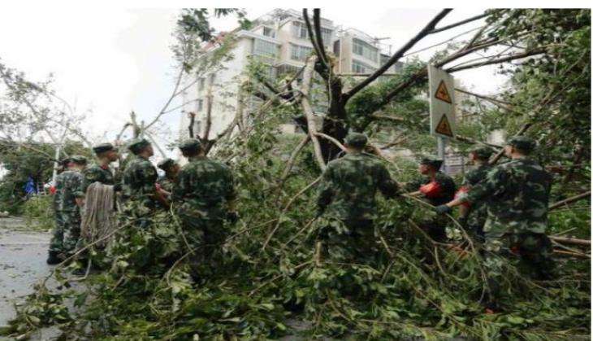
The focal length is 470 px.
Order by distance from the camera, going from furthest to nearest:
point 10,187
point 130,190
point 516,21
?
point 10,187 → point 516,21 → point 130,190

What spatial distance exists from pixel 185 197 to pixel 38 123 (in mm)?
12067

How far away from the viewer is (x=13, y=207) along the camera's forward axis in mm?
19281

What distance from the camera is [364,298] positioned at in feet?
13.9

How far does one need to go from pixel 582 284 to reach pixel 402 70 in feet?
16.6

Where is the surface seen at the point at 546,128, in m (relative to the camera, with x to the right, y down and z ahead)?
(2.98, -0.50, 5.58)

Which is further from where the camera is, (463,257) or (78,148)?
(78,148)

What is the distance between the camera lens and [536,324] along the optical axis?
3764mm

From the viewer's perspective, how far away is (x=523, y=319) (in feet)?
12.0

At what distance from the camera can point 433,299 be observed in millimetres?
4020

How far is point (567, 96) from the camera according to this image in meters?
5.18

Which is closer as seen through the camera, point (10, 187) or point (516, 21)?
point (516, 21)

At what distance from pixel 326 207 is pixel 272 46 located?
34.7 metres

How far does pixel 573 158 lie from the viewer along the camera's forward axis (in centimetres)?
577

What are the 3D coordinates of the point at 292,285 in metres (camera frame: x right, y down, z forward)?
(-0.04, 1.01, 4.14)

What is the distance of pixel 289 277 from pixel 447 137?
2149 millimetres

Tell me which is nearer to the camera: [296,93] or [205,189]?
[205,189]

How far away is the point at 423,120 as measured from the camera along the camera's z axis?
905 centimetres

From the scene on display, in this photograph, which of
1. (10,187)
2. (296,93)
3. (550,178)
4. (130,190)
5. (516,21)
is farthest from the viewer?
(10,187)

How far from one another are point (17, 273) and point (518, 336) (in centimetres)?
554

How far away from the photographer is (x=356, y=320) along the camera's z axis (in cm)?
365

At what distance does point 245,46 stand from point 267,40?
1927 mm

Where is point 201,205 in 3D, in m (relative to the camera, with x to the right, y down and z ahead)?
(-0.93, 0.34, 4.59)
